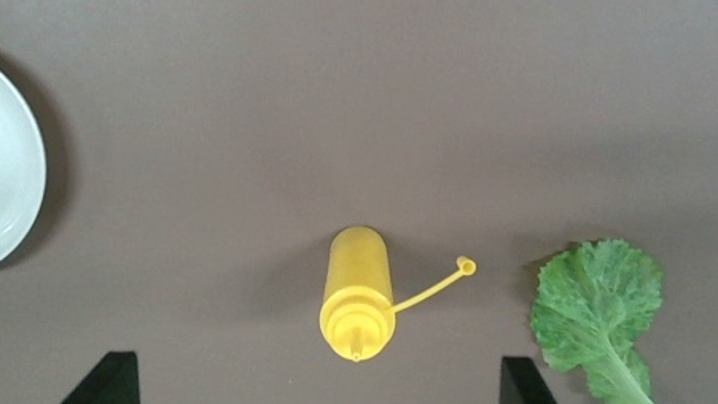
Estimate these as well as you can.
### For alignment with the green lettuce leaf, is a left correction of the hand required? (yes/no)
no

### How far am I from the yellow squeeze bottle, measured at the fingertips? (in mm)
Close to 215 millimetres.

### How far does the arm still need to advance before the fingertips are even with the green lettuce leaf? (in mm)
About 337 millimetres, forward only.

